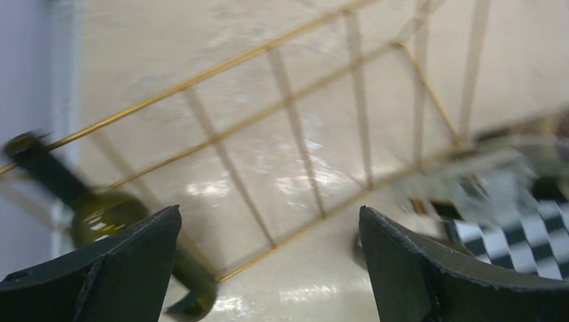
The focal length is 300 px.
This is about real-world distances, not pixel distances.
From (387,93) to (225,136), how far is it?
0.27 m

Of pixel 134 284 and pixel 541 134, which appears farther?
pixel 541 134

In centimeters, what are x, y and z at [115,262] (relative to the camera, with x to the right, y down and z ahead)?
(-5.0, 3.0, 8.9)

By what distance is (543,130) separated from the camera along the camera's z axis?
370 millimetres

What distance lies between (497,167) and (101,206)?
372 millimetres

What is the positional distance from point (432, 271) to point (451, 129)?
0.50 metres

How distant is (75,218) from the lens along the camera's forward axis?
0.26 metres

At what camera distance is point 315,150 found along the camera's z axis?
0.48 metres

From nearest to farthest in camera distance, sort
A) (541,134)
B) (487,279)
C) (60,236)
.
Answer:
(487,279), (541,134), (60,236)

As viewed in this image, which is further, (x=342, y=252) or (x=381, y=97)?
(x=381, y=97)

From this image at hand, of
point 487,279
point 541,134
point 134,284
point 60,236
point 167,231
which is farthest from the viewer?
point 60,236

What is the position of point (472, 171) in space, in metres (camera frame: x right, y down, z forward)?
(0.193, 0.011, 0.308)

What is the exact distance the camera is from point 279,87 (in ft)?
1.59

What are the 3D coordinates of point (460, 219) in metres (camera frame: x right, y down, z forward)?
(0.201, 0.067, 0.344)

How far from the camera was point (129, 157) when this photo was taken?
1.482ft

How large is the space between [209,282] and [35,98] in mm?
374

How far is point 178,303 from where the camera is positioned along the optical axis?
0.35 meters

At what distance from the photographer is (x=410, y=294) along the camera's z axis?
0.289 ft

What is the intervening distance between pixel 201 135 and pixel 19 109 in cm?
24.6

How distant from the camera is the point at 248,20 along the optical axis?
19.43 inches

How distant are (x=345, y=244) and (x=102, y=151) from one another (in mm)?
392

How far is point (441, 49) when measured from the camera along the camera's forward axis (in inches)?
20.55

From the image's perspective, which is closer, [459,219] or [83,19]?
[459,219]
